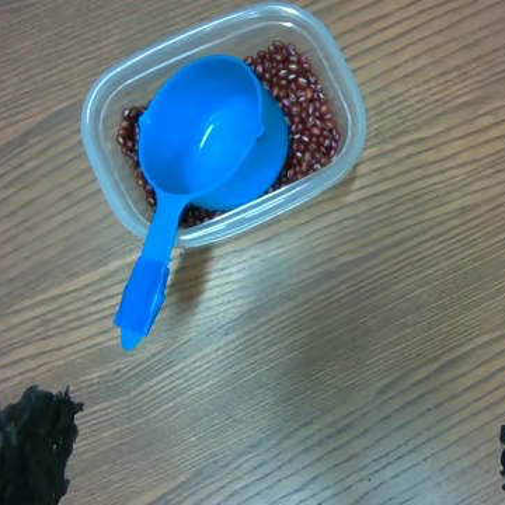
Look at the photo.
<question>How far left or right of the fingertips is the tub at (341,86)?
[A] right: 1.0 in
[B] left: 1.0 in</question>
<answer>A</answer>
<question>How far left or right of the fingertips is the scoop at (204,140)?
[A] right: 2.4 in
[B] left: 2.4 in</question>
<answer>B</answer>
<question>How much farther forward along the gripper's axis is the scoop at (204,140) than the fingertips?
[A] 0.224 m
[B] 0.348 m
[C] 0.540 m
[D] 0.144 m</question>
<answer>A</answer>
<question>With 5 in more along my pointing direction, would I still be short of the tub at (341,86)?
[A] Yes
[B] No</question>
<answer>A</answer>
